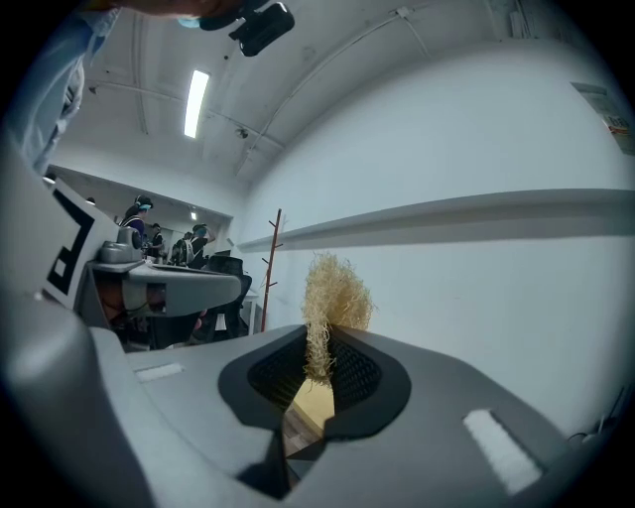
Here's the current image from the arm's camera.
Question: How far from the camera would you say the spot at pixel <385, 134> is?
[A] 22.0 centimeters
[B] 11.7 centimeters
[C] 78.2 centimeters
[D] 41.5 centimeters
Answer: [C]

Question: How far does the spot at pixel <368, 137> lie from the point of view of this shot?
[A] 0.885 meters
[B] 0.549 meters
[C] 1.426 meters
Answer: [A]

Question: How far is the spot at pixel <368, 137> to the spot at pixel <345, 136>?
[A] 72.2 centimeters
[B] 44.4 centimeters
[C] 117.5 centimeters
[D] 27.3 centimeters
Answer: [D]

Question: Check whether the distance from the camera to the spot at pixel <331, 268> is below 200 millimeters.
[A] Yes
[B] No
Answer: [A]

